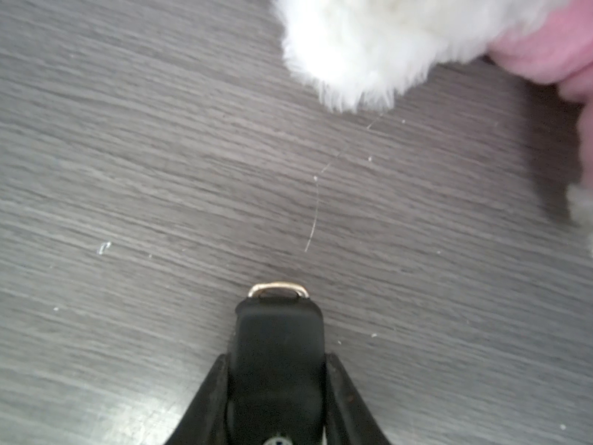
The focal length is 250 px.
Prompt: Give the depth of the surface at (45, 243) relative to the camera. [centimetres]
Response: 9.2 cm, roughly.

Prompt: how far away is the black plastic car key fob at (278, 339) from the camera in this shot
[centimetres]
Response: The depth is 7.9 cm.

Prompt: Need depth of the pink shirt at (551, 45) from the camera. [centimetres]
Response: Close to 7.8 cm.

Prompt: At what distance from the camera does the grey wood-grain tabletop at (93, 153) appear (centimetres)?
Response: Somewhere near 9.5 cm.

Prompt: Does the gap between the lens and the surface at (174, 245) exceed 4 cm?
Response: yep

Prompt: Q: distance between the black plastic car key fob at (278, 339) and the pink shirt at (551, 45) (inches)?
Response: Somewhere around 4.6 in.

